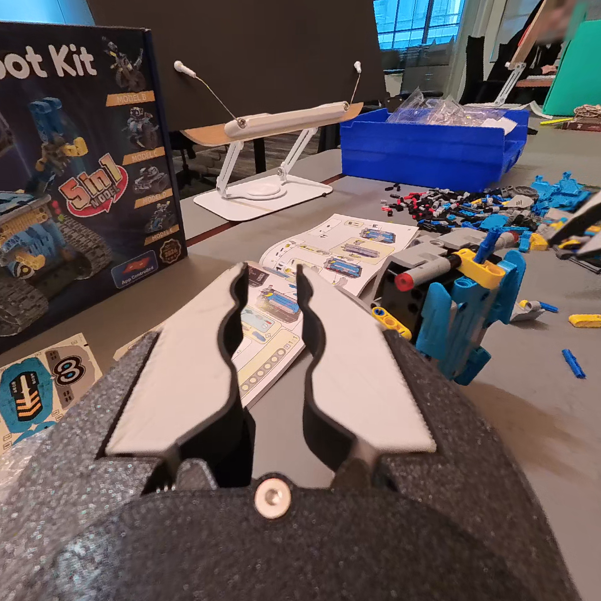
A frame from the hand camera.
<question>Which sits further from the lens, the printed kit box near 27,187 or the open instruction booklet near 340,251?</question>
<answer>open instruction booklet</answer>
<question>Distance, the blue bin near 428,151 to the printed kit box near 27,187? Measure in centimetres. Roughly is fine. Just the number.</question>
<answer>56</answer>
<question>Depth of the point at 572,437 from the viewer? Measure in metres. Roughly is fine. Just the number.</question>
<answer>0.20</answer>
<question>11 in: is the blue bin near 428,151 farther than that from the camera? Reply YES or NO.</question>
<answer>YES</answer>
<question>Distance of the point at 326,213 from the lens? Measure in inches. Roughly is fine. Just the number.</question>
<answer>20</answer>
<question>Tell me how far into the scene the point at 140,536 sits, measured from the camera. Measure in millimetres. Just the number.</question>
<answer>46</answer>
